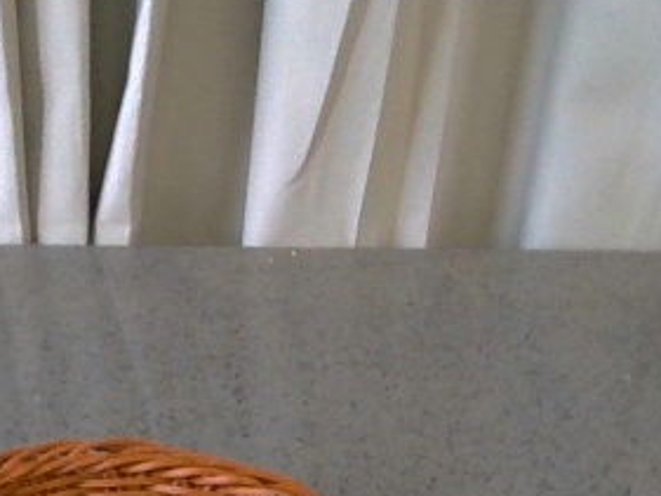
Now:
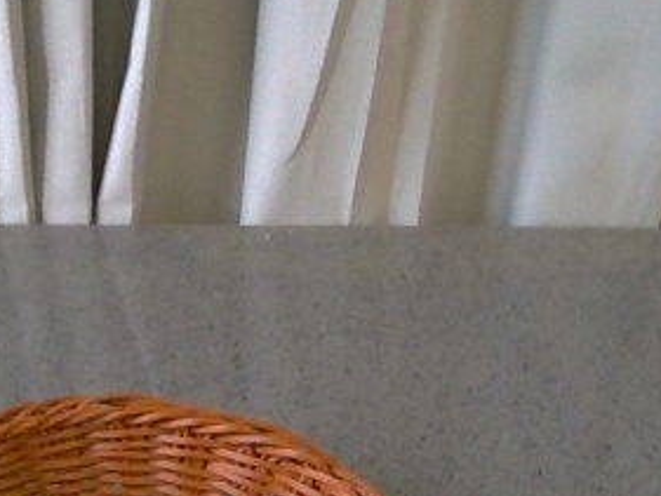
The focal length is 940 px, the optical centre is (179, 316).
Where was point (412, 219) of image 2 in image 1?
[421, 242]
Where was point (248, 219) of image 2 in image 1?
[250, 241]
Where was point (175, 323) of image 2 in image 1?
[174, 351]
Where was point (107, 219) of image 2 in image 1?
[104, 240]
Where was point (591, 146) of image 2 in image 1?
[607, 168]
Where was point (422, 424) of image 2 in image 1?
[432, 464]
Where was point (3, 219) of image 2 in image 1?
out of view
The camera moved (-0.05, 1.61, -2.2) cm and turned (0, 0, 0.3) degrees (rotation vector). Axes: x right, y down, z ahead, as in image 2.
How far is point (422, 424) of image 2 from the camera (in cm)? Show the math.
Match in image 1: (432, 464)
Lens distortion: small
With the camera's turn undone = (432, 464) rotated by (0, 0, -0.3) degrees = (433, 463)
Parallax in y = 463 - 424 = 39 px
Pixels from centre = 463 - 316 = 147 px
Depth = (focal length × move down - pixels from centre × move ahead) / parallax = (940 × 1.61 - 147 × (-2.2)) / 39 = (1513.4 - (-323.4)) / 39 = 1836.8 / 39 = 47.1 cm
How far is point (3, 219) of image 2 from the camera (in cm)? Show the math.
Match in image 1: out of view, so can't triangulate
Depth by eye ≈ 66.7 cm
